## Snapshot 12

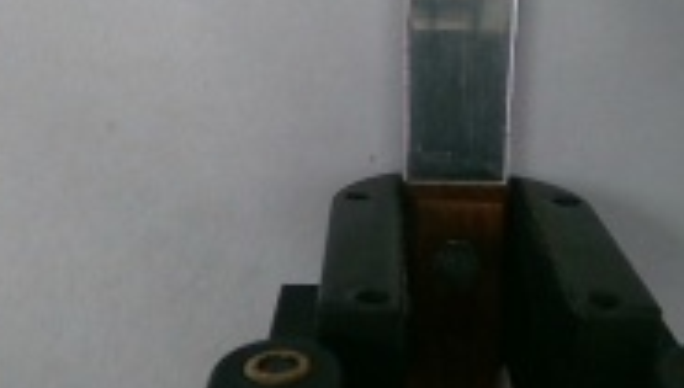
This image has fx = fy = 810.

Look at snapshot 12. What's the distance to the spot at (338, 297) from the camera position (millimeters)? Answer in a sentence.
I'd estimate 70 mm.
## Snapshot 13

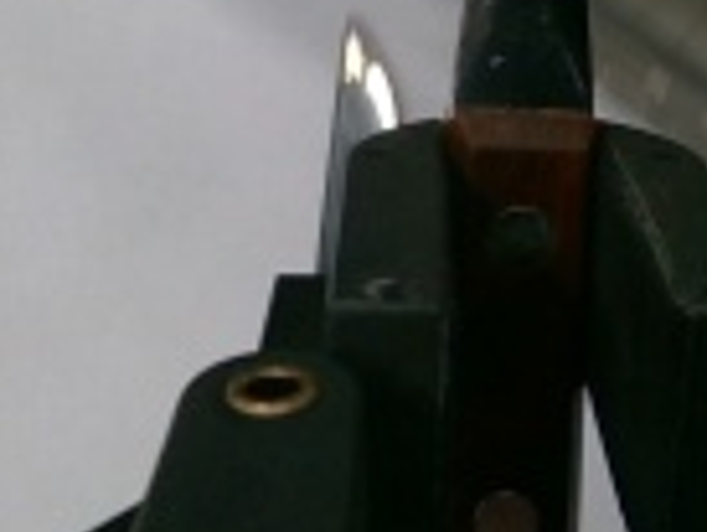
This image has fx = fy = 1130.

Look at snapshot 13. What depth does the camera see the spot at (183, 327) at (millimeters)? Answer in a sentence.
It's 214 mm away.
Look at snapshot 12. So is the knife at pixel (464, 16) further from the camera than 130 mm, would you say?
nope
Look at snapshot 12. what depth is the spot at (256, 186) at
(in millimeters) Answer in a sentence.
The camera is 106 mm from the spot at (256, 186).
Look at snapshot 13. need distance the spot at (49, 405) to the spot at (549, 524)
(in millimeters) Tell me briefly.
Looks like 144 mm.
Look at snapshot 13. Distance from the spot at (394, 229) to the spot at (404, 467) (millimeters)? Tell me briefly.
~16 mm
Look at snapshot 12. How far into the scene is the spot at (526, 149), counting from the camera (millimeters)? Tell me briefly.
Depth: 91 mm.
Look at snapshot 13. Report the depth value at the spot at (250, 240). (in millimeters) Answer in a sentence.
It's roughly 218 mm from the lens.
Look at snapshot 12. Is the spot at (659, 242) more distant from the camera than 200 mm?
nope
